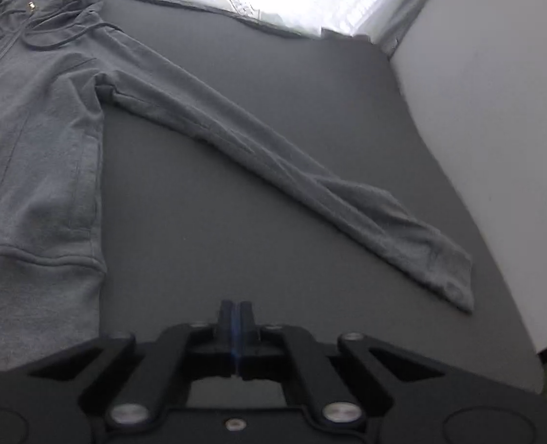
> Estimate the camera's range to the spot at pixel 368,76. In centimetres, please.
69.6 cm
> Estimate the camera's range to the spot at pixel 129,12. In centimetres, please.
52.7 cm
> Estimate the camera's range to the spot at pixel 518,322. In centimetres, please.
43.3 cm
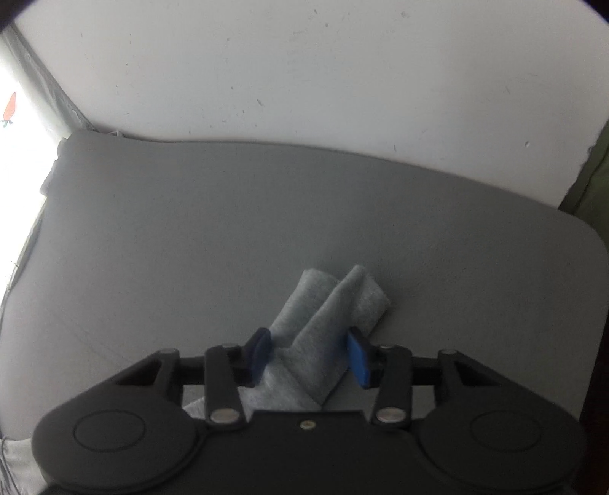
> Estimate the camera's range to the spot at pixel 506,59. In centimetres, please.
9.8 cm
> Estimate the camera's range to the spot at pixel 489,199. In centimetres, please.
17.5 cm
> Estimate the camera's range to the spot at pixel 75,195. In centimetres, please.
32.4 cm
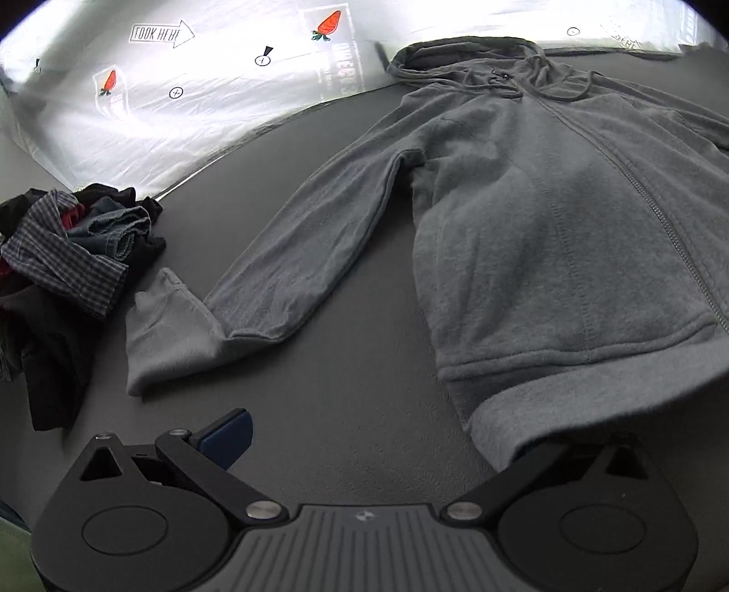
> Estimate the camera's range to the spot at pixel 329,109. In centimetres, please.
52.2 cm
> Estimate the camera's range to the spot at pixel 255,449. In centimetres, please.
19.2 cm
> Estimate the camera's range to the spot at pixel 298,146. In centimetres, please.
45.3 cm
